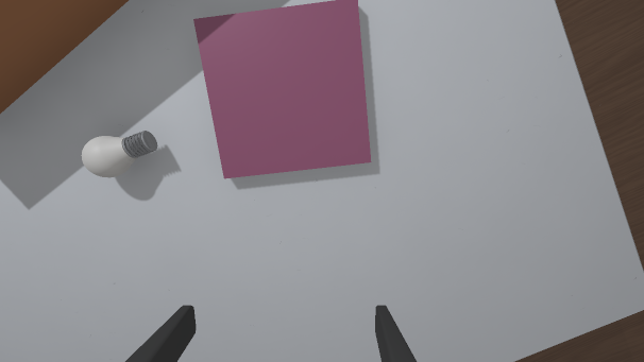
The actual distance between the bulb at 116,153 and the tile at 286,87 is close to 11 cm.
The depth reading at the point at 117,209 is 22 cm.
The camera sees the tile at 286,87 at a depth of 19 cm.
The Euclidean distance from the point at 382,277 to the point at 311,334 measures 7 cm.
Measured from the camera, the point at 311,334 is 24 cm away.
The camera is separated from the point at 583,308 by 23 cm.
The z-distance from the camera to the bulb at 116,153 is 19 cm.
